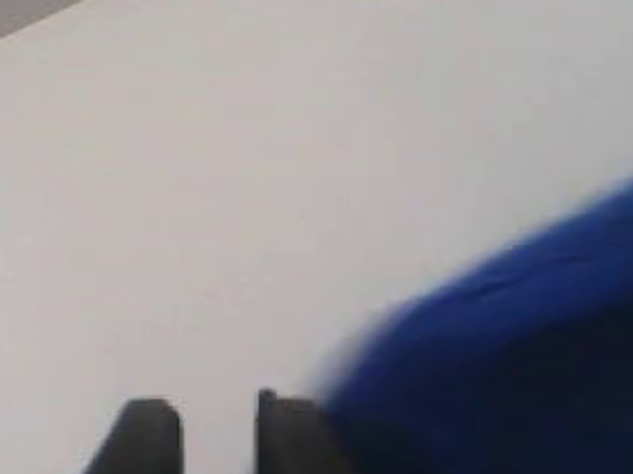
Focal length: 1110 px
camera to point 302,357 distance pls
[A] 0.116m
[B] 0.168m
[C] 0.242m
C
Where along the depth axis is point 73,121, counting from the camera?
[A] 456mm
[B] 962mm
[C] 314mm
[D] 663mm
C
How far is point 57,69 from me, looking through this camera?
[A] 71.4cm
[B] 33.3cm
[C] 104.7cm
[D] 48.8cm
B
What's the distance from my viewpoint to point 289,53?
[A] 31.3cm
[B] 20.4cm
A
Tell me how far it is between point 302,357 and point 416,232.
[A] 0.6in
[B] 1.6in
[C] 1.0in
B
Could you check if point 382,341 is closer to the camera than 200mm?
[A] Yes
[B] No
B
